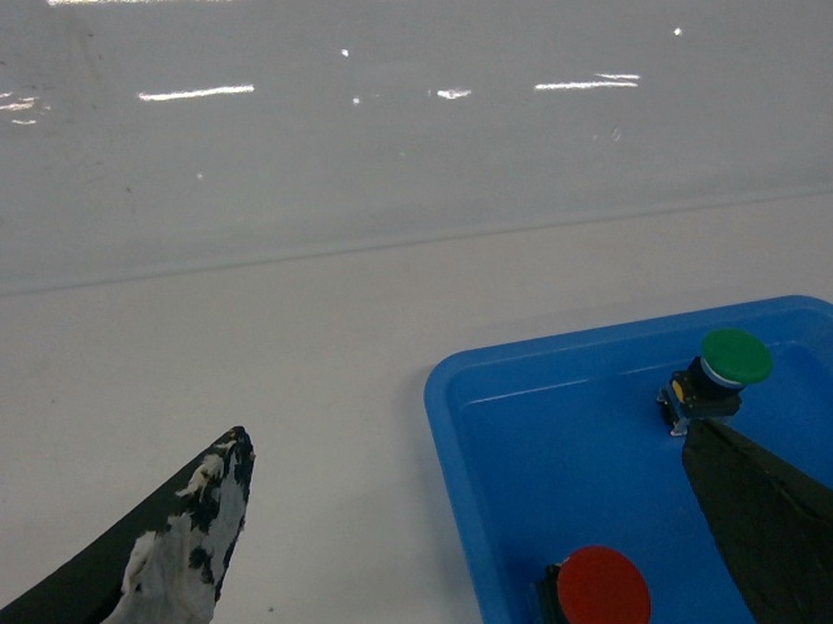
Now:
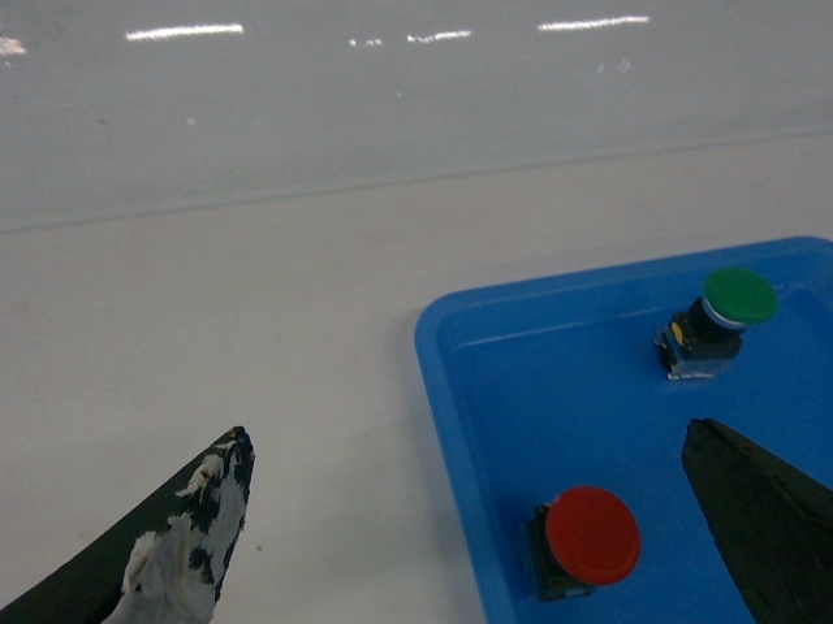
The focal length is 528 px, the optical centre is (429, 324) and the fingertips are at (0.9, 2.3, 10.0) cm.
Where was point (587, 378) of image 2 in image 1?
[592, 436]
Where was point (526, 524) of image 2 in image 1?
[537, 584]
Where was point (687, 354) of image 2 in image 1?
[689, 411]
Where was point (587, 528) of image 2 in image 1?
[598, 588]
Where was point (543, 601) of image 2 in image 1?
out of view
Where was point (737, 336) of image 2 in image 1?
[735, 394]
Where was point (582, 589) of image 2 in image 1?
out of view
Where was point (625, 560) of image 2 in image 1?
[638, 619]
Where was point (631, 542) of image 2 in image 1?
[643, 602]
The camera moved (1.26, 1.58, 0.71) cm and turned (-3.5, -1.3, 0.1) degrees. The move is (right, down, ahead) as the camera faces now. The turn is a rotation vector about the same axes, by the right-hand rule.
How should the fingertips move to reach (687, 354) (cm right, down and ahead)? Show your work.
Match in image 1: (689, 411)
Lens distortion: small
Without the rotation = (689, 411) rotated by (3.5, 1.3, -0.1) degrees = (702, 379)
Disparity in y = 379 - 354 = 25 px
Pixels from centre = 379 - 324 = 55 px
Depth = (focal length * move down - pixels from centre * move ahead) / disparity = (528 * 1.58 - 55 * 0.71) / 25 = (834.24 - 39.05) / 25 = 795.19 / 25 = 31.8 cm
Right of the camera = (x - centre x) * depth / focal length = (687 - 429) * 31.8 / 528 = 15.5 cm
Down from the camera = (y - centre y) * depth / focal length = (354 - 324) * 31.8 / 528 = 1.8 cm
Offset = (right, down, depth) - fingertips = (15.5, 1.8, 31.8) - (0.9, 2.3, 10.0) = (14.6, -0.5, 21.8) cm
Between the fingers? no
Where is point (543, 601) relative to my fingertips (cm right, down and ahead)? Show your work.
Match in image 1: out of view, so can't triangulate
Depth by eye ≈ 24.7 cm
Right of the camera = (x - centre x) * depth / focal length = (543 - 429) * 24.7 / 528 = 5.3 cm
Down from the camera = (y - centre y) * depth / focal length = (601 - 324) * 24.7 / 528 = 13.0 cm
Offset = (right, down, depth) - fingertips = (5.3, 13.0, 24.7) - (0.9, 2.3, 10.0) = (4.4, 10.7, 14.7) cm
Between the fingers? no
